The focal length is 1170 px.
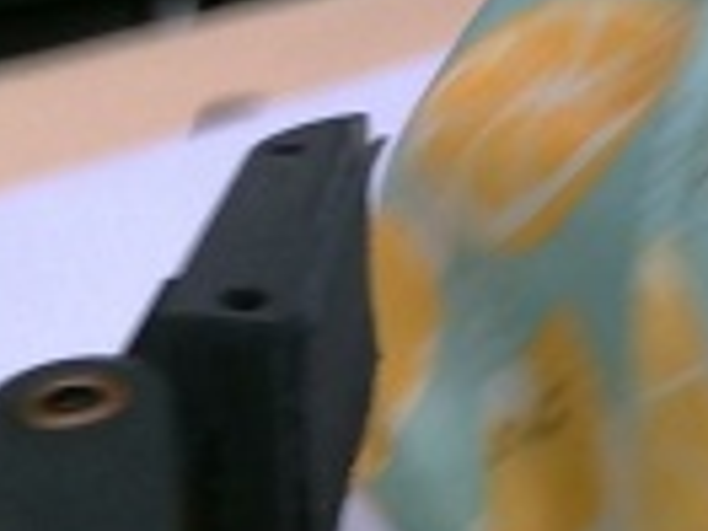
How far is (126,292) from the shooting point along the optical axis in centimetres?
38.6

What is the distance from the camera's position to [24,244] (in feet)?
1.299

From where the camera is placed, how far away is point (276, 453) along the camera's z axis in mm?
80

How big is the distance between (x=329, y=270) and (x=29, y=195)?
34.7 cm

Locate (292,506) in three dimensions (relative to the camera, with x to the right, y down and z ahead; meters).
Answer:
(-0.004, 0.016, 0.081)

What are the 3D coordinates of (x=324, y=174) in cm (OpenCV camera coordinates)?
(-0.2, -0.8, 9.8)

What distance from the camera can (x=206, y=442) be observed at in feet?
0.264

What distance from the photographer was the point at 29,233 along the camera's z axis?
0.401 meters

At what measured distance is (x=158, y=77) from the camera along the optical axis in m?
0.493

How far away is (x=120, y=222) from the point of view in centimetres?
41.0

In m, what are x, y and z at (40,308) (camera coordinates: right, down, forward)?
(-0.095, 0.013, 0.376)

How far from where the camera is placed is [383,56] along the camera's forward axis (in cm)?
52.2

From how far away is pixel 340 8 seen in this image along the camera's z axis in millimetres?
556

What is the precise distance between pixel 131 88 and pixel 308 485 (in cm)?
42.3
